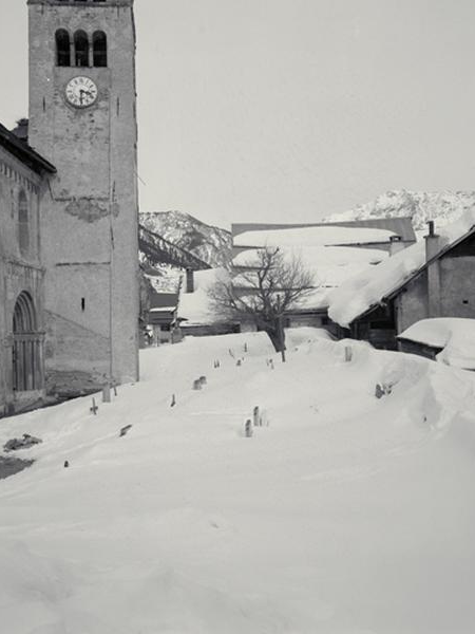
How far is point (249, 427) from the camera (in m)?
7.86
